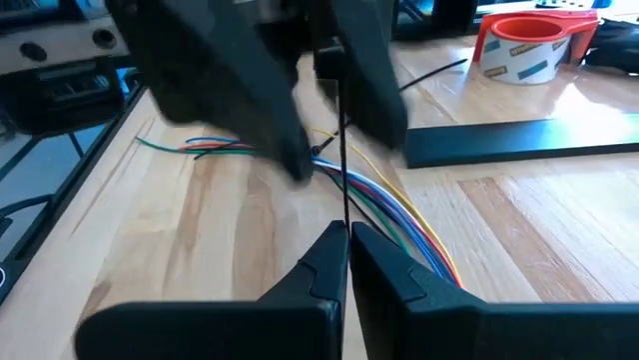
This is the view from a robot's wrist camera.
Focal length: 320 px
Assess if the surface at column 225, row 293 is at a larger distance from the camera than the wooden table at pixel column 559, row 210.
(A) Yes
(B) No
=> B
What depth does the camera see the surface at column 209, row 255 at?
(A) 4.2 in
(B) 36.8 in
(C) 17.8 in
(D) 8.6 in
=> D
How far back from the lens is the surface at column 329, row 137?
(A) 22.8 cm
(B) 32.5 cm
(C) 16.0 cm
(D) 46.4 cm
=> B
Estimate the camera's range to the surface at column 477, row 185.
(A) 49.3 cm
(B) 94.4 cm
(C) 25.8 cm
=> C
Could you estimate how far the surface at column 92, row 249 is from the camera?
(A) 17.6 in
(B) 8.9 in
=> B
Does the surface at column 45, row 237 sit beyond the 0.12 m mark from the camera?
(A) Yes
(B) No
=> A
